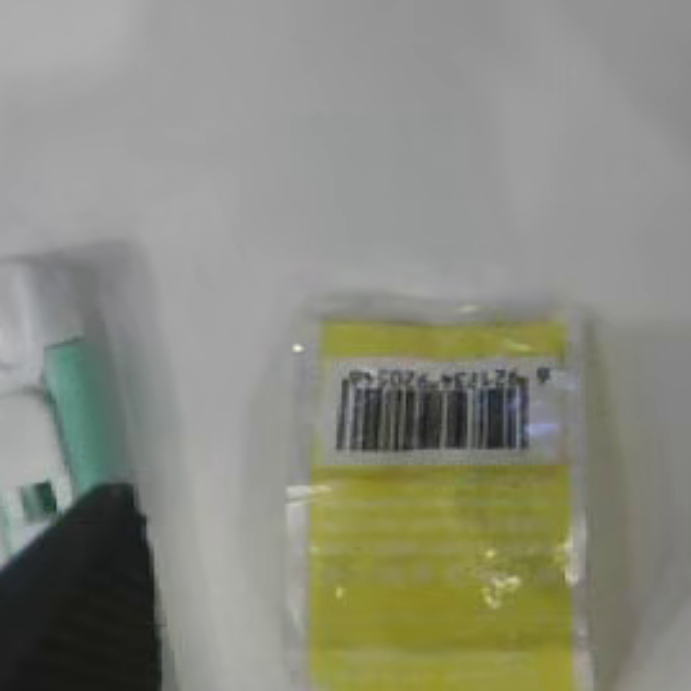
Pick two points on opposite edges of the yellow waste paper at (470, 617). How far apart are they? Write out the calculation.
Real span ~ 3.4 cm
Endpoints: (304, 617), (574, 617)
Span in pixels = 574 - 304 = 270 px
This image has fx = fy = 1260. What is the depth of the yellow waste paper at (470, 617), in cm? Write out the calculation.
Depth = focal length * real span / span in pixels = 1260 * 3.4 / 270 = 15.9 cm
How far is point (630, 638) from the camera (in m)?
0.169
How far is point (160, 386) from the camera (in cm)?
17.4
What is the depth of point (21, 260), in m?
0.166
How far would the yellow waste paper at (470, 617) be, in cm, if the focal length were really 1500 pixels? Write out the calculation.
Depth = focal length * real span / span in pixels = 1500 * 3.4 / 270 = 18.9 cm
